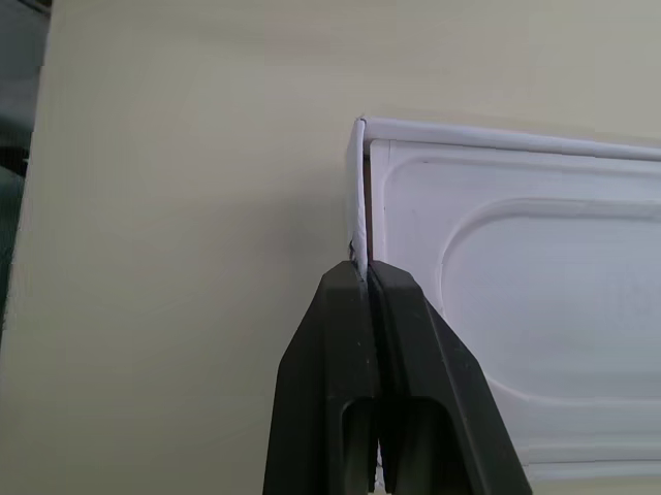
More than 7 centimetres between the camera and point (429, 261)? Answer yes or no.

Yes.

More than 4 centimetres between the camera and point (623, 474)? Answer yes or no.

Yes.

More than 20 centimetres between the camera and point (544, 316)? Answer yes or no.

No.

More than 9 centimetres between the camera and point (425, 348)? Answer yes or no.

No.

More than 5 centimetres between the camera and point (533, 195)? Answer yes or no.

Yes.

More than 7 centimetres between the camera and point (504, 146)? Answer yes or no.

Yes.

